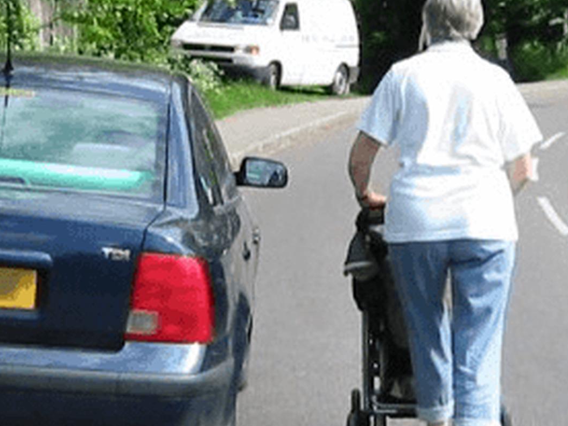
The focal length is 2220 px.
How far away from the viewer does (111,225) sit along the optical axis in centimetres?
666

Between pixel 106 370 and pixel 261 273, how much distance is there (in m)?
8.28

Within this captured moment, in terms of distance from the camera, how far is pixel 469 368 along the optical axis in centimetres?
760

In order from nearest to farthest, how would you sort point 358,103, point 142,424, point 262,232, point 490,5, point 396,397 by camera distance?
point 142,424
point 396,397
point 262,232
point 358,103
point 490,5

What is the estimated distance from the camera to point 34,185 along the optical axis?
6.97 meters

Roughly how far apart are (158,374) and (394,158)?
21.2 m

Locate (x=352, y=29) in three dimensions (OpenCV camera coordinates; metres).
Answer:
(1.33, -3.54, 42.77)

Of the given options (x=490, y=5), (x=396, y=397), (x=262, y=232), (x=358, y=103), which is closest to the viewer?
(x=396, y=397)

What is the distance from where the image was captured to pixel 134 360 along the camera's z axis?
6593mm

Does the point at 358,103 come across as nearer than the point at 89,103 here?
No

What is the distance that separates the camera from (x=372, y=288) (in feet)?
26.9

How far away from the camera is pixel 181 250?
6.71m

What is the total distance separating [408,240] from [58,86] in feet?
4.32

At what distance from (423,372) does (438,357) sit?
74 mm

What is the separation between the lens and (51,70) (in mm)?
7835

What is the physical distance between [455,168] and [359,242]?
67cm

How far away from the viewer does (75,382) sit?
21.3 ft

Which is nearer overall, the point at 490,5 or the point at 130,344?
the point at 130,344

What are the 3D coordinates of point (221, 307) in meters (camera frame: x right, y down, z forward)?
(-0.20, 0.29, 6.89)

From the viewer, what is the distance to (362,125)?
757 cm

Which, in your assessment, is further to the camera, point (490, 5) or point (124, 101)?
point (490, 5)

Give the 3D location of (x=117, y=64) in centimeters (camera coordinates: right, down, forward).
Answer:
(-61, -54, 818)

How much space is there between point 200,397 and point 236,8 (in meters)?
33.3
